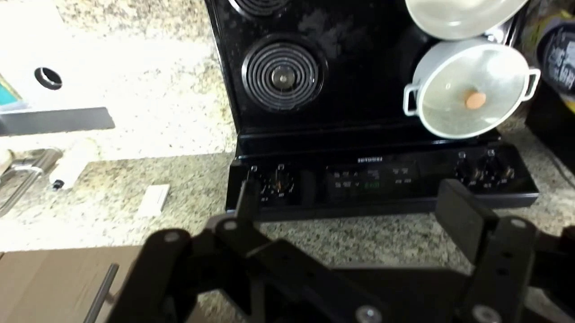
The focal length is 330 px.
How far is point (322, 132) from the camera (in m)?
1.004
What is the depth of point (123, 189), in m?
1.044
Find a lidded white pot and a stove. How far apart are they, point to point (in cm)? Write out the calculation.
Lidded white pot: at (466, 89), depth ≈ 79.4 cm
Stove: at (351, 102), depth ≈ 93.9 cm
Difference in the image plane ≈ 25.2 cm
Depth difference = 93.9 - 79.4 = 14.5 cm
Total distance = √(difference in the image plane² + depth difference²) = √(25.2² + 14.5²) = 29.1 cm
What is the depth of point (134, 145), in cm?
108.5
